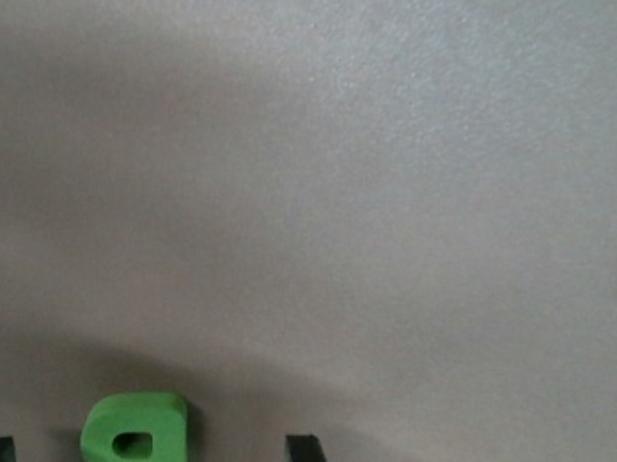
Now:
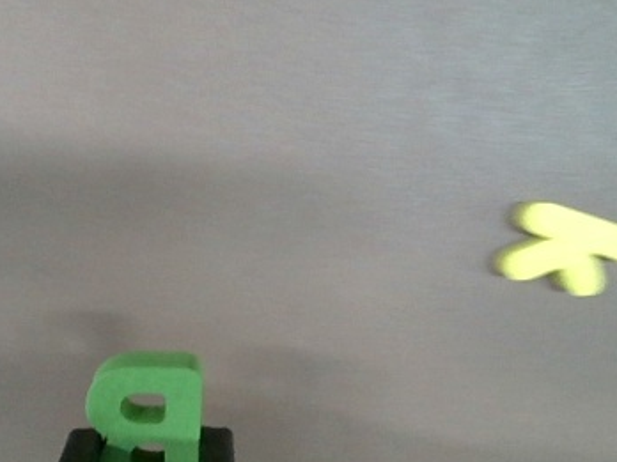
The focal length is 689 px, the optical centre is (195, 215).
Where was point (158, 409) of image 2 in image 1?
moved
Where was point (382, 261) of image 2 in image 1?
out of view
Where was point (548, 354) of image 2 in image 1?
out of view
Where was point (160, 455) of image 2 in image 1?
moved
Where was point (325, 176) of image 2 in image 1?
out of view
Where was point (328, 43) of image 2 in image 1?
out of view
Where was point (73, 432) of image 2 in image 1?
on the gripper
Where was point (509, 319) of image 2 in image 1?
out of view
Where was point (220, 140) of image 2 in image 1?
out of view
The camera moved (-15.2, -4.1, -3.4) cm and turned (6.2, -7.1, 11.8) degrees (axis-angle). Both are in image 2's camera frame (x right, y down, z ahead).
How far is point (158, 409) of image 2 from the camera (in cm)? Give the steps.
In image 1: it moved, so can't triangulate
Depth ≈ 14.7 cm
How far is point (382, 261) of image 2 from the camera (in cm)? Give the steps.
In image 1: out of view, so can't triangulate
Depth ≈ 19.2 cm
